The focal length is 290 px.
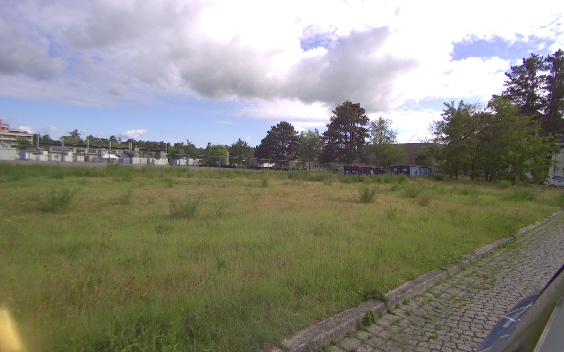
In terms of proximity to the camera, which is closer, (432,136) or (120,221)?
(120,221)

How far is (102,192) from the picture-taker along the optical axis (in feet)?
37.6

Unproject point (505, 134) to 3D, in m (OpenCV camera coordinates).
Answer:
(25.50, -4.17, 32.75)

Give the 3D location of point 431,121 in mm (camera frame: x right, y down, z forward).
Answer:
(20733, -6636, 39424)

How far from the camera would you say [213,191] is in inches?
555

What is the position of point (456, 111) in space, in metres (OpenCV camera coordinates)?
(22.00, -7.35, 36.05)

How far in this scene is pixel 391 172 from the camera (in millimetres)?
29155

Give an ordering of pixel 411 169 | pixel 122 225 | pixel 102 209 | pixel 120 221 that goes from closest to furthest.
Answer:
pixel 122 225
pixel 120 221
pixel 102 209
pixel 411 169

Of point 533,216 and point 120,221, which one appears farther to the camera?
point 533,216

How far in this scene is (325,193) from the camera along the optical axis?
48.7 ft

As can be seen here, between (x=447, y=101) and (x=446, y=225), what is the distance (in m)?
38.3

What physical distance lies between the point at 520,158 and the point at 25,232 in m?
39.9

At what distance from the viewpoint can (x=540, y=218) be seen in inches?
379

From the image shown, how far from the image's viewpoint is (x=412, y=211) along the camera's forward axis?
33.3 feet

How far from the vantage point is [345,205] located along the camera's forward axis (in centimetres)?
1083

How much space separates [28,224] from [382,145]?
73.7 metres

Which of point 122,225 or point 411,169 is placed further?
point 411,169

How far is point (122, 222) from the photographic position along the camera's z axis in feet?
21.1

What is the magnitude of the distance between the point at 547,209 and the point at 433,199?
3930mm

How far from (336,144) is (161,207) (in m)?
68.3

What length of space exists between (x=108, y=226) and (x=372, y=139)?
3050 inches

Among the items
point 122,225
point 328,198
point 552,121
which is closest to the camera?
point 122,225

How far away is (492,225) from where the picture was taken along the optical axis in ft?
24.5
